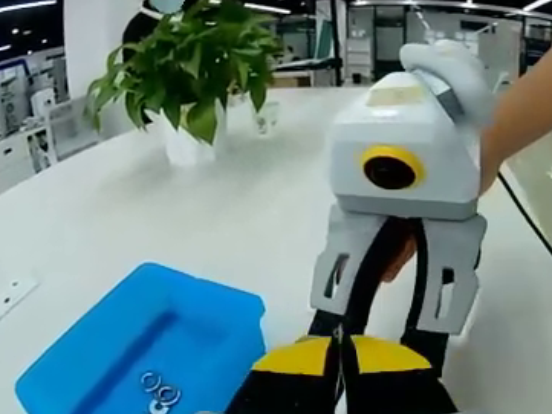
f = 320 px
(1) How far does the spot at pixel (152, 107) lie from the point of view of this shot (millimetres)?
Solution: 494 mm
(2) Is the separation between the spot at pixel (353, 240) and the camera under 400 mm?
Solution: yes
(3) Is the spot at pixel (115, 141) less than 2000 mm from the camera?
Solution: yes
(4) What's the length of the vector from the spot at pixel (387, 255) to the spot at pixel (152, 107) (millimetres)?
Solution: 462 mm
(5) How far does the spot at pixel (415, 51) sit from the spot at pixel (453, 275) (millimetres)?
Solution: 114 mm
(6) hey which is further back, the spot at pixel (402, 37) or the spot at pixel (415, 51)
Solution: the spot at pixel (402, 37)
